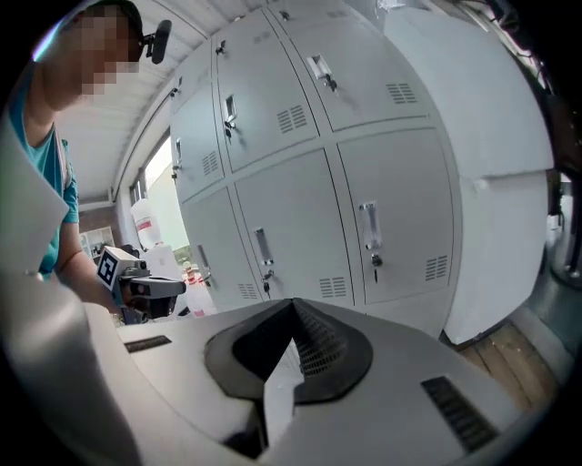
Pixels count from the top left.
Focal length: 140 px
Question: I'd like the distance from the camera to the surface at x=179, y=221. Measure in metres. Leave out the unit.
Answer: 1.611

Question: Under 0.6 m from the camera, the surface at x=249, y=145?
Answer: yes

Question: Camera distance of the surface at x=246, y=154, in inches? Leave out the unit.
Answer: 13.4

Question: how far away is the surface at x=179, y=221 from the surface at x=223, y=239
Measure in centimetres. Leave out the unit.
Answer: 181.6

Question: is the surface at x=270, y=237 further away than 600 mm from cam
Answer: no

